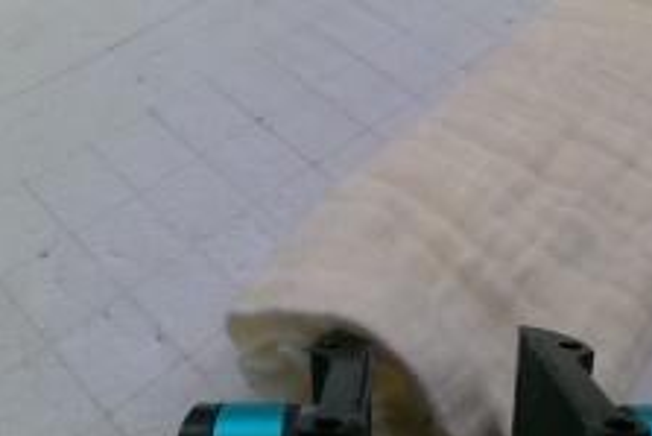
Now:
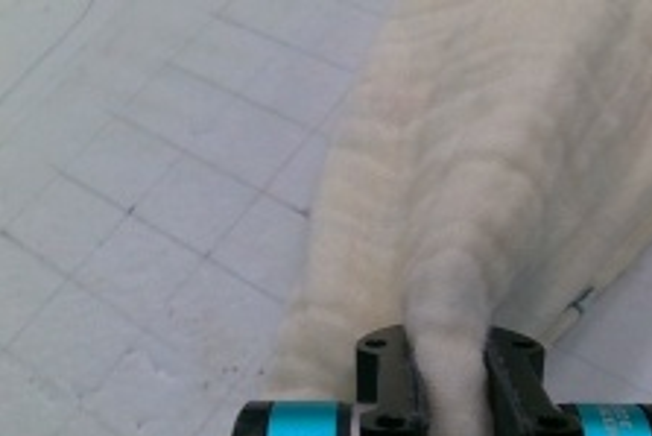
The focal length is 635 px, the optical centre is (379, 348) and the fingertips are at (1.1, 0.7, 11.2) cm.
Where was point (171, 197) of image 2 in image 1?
[293, 117]
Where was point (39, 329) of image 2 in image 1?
[169, 185]
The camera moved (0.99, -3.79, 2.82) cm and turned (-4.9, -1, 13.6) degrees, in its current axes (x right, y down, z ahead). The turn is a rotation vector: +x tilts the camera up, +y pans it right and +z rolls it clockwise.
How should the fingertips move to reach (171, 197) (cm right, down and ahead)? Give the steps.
Match in image 1: (293, 117)
Lens distortion: small
With the camera's turn undone = (293, 117) rotated by (4.9, 1, -13.6) degrees = (241, 81)
Parallax in y = 81 − 197 = -116 px
Pixels from centre = 81 − 348 = -267 px
Depth = (focal length × move down − pixels from centre × move ahead) ÷ parallax = (635 × (-3.79) − (-267) × 2.82) ÷ (-116) = (-2406.65 − (-752.94)) ÷ (-116) = -1653.71 ÷ (-116) = 14.3 cm
Right of the camera = (x − centre x) × depth ÷ focal length = (171 − 379) × 14.3 ÷ 635 = -4.7 cm
Down from the camera = (y − centre y) × depth ÷ focal length = (197 − 348) × 14.3 ÷ 635 = -3.4 cm
From the fingertips = (right, down, depth) − fingertips = (-4.7, -3.4, 14.3) − (1.1, 0.7, 11.2) = (-5.8, -4.1, 3.1) cm
Between the fingers? no
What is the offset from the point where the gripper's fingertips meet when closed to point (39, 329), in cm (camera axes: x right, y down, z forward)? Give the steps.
Match in image 1: (169, 185)
Lens distortion: small
With the camera's turn undone = (169, 185) rotated by (4.9, 1, -13.6) degrees = (137, 182)
Parallax in y = 182 − 329 = -147 px
Pixels from centre = 182 − 348 = -166 px
Depth = (focal length × move down − pixels from centre × move ahead) ÷ parallax = (635 × (-3.79) − (-166) × 2.82) ÷ (-147) = (-2406.65 − (-468.12)) ÷ (-147) = -1938.53 ÷ (-147) = 13.2 cm
Right of the camera = (x − centre x) × depth ÷ focal length = (39 − 379) × 13.2 ÷ 635 = -7.1 cm
Down from the camera = (y − centre y) × depth ÷ focal length = (329 − 348) × 13.2 ÷ 635 = -0.4 cm
From the fingertips = (right, down, depth) − fingertips = (-7.1, -0.4, 13.2) − (1.1, 0.7, 11.2) = (-8.2, -1.1, 2.0) cm
Between the fingers? no
